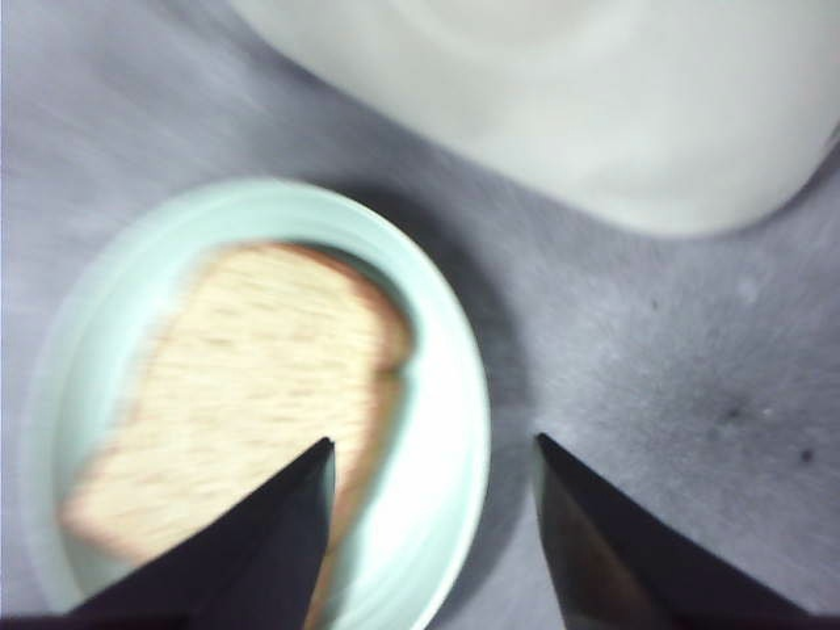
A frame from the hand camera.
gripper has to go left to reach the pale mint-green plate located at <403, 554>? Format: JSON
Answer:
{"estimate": true}
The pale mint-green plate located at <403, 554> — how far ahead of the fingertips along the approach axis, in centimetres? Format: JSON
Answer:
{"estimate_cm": 6.6}
